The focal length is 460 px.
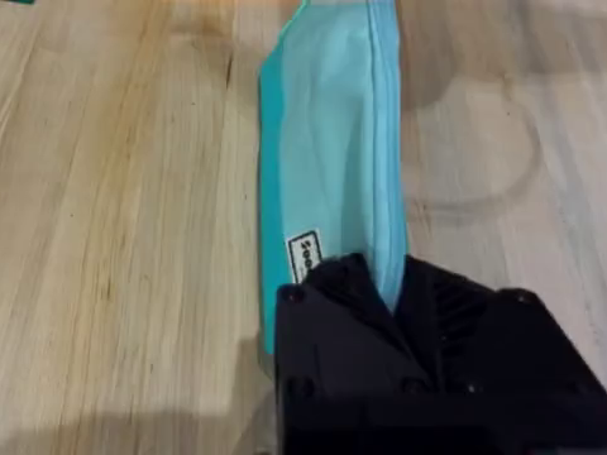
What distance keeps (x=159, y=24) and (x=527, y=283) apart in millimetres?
310

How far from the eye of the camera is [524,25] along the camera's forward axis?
0.400 metres

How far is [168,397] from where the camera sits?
0.230m

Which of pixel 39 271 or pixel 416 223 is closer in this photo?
pixel 39 271

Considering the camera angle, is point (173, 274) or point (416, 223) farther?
point (416, 223)

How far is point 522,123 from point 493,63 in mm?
58

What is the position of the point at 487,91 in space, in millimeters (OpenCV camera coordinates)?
(138, -102, 360)

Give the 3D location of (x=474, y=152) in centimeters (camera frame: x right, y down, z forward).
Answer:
(11.9, -5.2, 33.2)

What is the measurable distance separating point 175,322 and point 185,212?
0.222 feet

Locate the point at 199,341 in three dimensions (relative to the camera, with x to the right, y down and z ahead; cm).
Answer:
(-5.6, 6.2, 24.4)

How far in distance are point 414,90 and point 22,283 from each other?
29.1cm

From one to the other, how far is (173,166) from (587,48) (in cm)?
35.2

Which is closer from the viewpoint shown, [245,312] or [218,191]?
[245,312]

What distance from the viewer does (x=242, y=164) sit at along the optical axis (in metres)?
0.297

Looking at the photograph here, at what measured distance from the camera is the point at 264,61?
0.336 m

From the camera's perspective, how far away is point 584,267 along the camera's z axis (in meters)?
0.306

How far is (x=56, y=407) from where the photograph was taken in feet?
0.717

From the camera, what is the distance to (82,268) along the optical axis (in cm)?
25.0

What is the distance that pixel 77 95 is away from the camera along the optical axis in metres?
0.298

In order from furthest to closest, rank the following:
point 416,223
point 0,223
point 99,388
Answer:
point 416,223 → point 0,223 → point 99,388

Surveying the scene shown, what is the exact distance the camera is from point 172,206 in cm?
27.6

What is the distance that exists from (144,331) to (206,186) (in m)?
0.096

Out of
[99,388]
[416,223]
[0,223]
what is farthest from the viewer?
[416,223]
